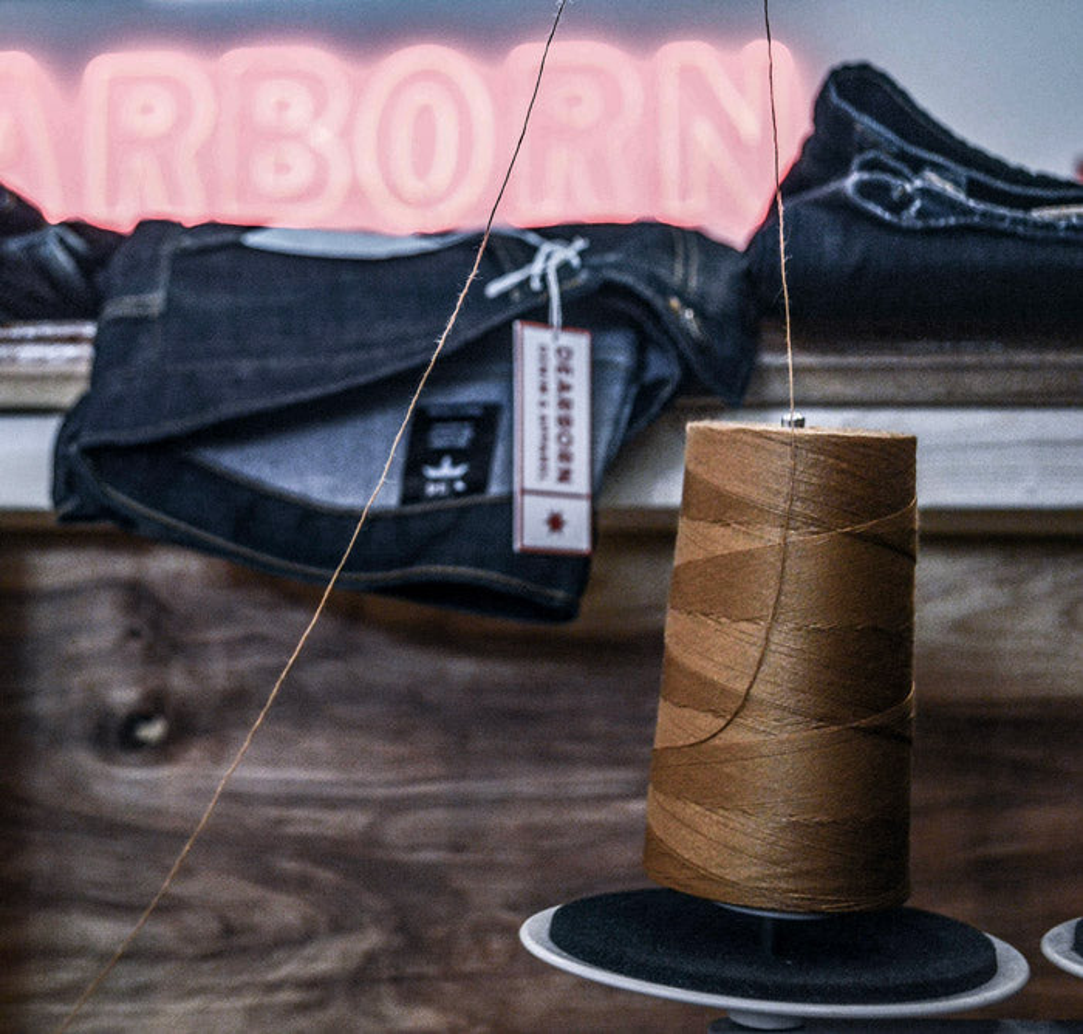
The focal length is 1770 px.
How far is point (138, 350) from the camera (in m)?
0.962
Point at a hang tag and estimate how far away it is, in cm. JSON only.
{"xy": [551, 438], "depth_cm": 91.9}
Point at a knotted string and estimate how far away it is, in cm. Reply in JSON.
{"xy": [540, 270], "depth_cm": 94.5}
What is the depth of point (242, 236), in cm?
99.7
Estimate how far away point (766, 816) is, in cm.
77.0
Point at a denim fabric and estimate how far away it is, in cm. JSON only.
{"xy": [339, 370], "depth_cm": 93.9}
